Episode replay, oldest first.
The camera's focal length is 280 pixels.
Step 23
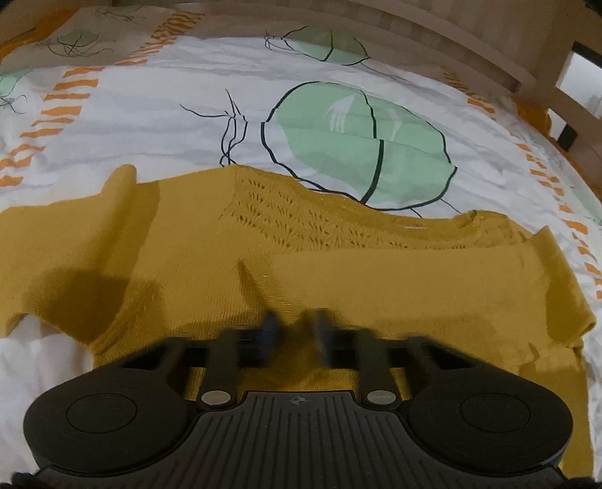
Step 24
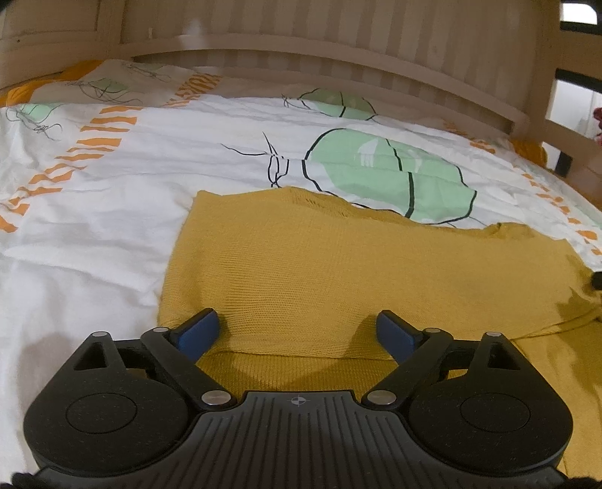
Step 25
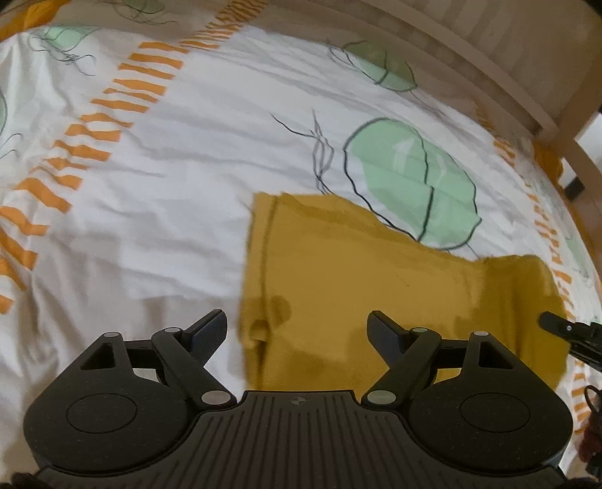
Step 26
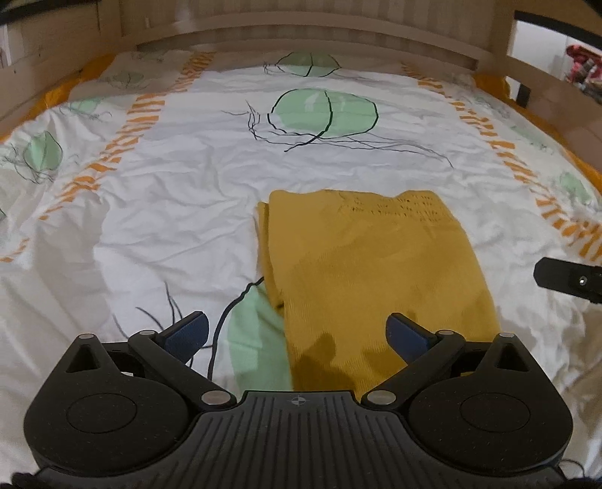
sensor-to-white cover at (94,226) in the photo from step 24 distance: 0.168 meters
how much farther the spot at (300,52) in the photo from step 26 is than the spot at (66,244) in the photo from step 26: 0.640 meters
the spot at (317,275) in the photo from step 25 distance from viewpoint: 0.230 meters
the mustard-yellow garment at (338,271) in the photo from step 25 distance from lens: 0.239 meters
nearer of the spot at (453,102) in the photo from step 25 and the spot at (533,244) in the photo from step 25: the spot at (533,244) in the photo from step 25
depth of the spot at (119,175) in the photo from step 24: 0.220 meters
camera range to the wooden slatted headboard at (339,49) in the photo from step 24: 0.806 meters
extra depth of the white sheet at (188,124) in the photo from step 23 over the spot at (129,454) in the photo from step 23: 0.231 meters
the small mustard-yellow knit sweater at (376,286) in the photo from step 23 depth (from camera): 0.168 meters
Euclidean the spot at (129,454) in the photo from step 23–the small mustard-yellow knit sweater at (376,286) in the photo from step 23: 0.156 meters
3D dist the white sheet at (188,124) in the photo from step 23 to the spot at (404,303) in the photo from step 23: 0.273 meters
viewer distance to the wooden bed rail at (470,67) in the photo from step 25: 0.751 meters
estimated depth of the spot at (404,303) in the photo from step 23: 0.160 meters
